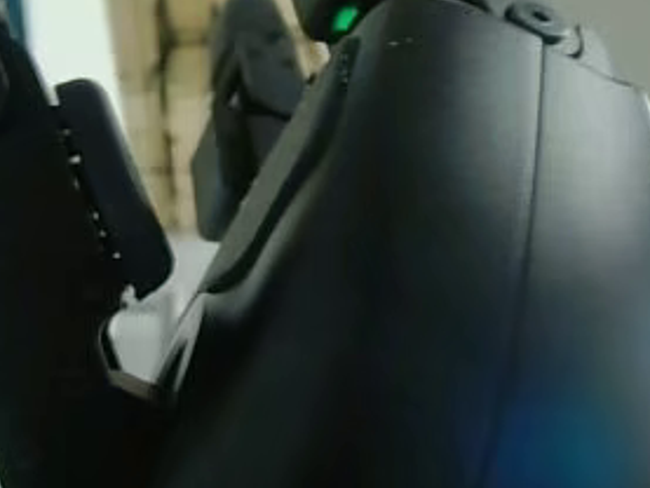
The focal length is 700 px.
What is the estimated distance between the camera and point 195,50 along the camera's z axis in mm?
3491

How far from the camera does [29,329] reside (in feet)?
0.227

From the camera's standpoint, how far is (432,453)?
58 millimetres

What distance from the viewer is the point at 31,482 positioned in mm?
68

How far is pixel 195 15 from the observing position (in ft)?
11.162

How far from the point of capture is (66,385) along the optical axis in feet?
0.229

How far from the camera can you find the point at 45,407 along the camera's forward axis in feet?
0.226

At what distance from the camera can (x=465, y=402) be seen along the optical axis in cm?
6.0

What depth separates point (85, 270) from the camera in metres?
0.071
